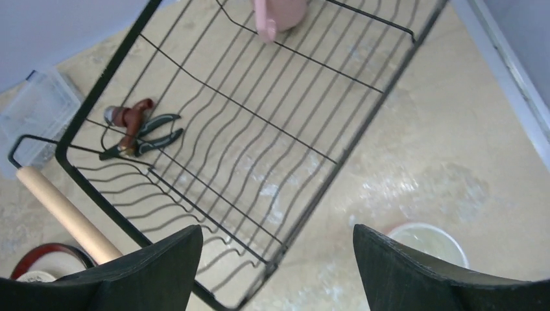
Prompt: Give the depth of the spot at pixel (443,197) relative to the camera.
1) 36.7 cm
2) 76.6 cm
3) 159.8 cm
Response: 1

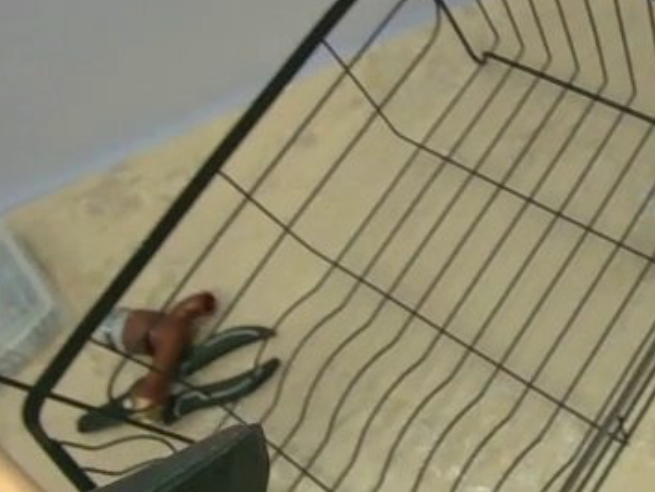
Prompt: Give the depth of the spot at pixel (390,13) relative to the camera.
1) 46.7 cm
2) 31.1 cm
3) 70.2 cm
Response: 3

